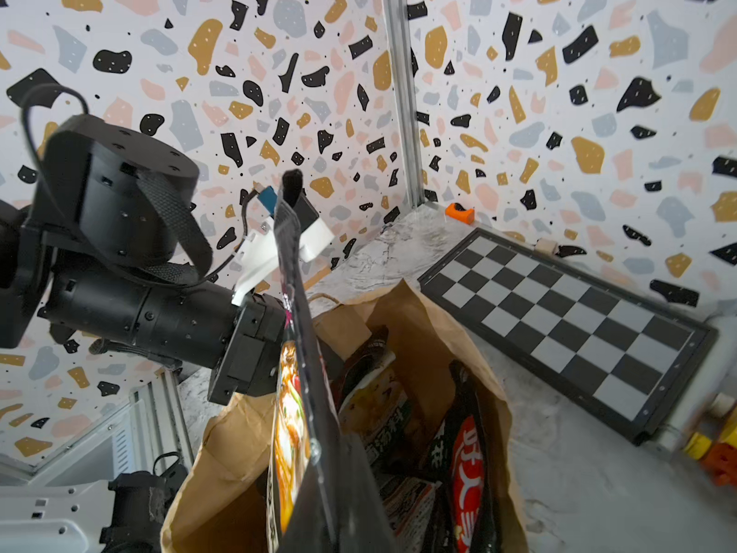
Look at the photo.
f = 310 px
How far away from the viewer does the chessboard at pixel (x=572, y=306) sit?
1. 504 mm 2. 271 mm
1
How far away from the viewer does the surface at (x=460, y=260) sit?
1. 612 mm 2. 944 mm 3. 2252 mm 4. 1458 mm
1
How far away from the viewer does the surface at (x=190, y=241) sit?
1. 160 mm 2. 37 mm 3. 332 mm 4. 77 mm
1
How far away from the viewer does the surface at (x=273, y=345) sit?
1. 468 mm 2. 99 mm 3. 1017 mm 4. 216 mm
4
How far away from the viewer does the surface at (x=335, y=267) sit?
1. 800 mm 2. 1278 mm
1
